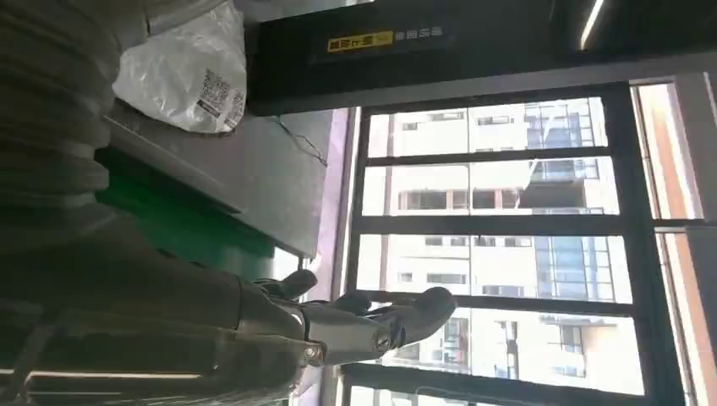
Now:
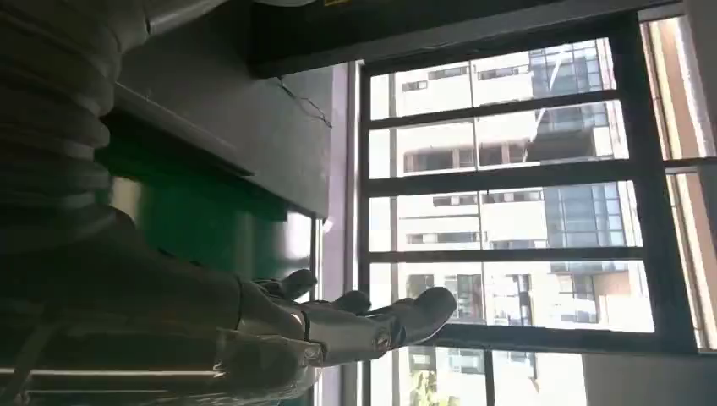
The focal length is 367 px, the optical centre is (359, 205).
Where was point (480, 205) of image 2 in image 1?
[471, 248]
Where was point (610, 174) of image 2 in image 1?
[600, 228]
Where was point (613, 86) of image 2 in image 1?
[604, 143]
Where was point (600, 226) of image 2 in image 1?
[590, 277]
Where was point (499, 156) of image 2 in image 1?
[492, 200]
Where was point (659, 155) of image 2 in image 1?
[649, 213]
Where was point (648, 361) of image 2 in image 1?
out of view
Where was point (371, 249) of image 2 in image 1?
[359, 286]
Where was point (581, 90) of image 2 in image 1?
[573, 143]
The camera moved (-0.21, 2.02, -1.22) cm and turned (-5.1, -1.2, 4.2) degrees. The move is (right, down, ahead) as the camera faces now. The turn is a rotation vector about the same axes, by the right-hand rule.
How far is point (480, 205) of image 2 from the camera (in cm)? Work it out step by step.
Match in image 1: (471, 248)
Lens distortion: small
Without the rotation = (471, 248) rotated by (5.1, 1.2, -4.2) degrees = (480, 207)
Disparity in y = 207 - 205 = 2 px, too small to triangulate
Estimated depth ~ 236.3 cm
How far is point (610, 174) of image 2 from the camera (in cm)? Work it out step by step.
Match in image 1: (600, 228)
Lens distortion: small
Without the rotation = (600, 228) rotated by (5.1, 1.2, -4.2) degrees = (611, 177)
Disparity in y = 177 - 174 = 3 px, too small to triangulate
Estimated depth ~ 211.6 cm
